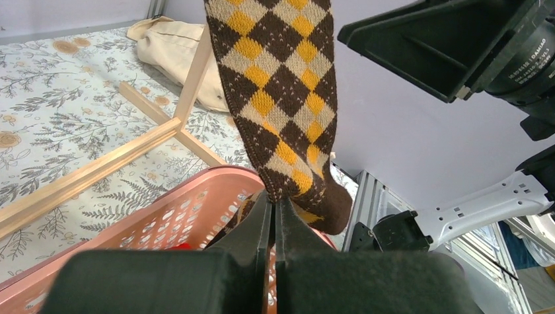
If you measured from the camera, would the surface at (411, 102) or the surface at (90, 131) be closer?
The surface at (90, 131)
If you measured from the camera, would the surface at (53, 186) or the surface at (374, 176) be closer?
The surface at (53, 186)
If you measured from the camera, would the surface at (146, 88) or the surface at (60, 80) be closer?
The surface at (60, 80)
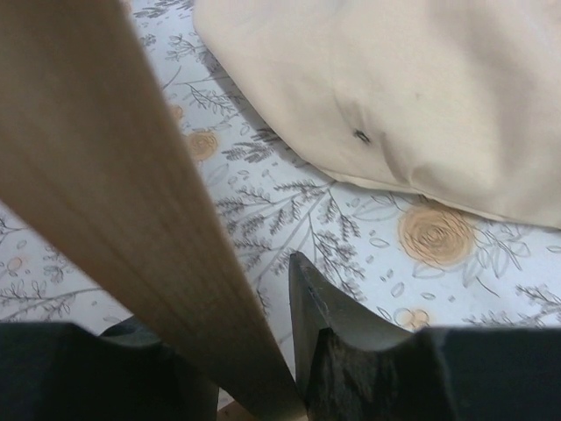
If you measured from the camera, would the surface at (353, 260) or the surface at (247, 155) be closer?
The surface at (353, 260)
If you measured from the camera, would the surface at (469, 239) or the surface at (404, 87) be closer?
The surface at (404, 87)
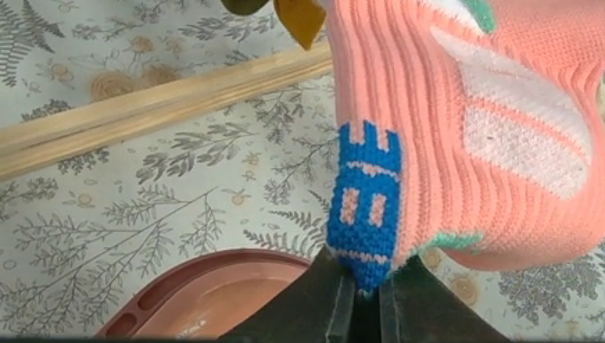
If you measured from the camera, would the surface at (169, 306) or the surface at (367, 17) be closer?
The surface at (367, 17)
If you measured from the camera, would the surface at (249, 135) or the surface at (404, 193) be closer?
The surface at (404, 193)
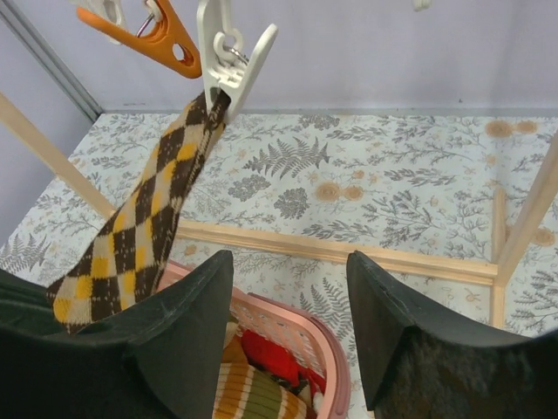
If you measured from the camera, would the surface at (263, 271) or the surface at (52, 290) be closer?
The surface at (52, 290)
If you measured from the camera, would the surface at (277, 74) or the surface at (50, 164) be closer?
The surface at (50, 164)
